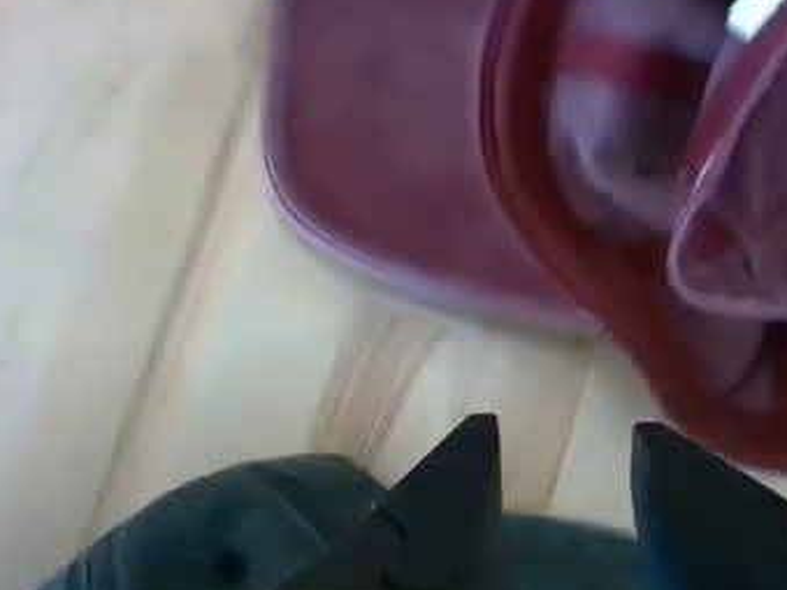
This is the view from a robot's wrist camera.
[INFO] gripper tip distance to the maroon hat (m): 0.176
